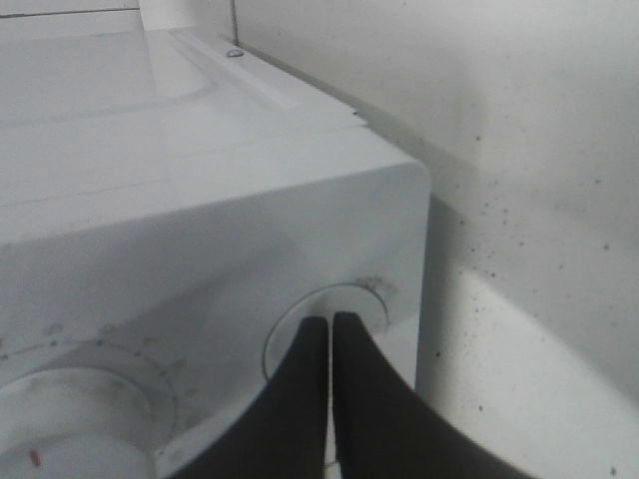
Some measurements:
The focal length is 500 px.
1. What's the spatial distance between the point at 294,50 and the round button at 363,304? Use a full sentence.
A string stretched from the point at 294,50 to the round button at 363,304 would measure 17.5 cm.
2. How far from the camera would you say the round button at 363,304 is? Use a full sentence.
In this image, the depth of the round button at 363,304 is roughly 12.3 cm.
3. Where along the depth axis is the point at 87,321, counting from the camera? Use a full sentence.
Relative to the camera, the point at 87,321 sits at a depth of 9.7 cm.
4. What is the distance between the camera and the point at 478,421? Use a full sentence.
The distance between the lens and the point at 478,421 is 14.6 cm.
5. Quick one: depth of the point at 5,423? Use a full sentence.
The camera depth at the point at 5,423 is 9.0 cm.
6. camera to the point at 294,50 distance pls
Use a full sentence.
The point at 294,50 lies at roughly 25.8 cm from the camera.
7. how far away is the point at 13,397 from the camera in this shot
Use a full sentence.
The camera is separated from the point at 13,397 by 9.4 cm.
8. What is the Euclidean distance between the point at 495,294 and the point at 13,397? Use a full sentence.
distance from the point at 495,294 to the point at 13,397 is roughly 11.1 cm
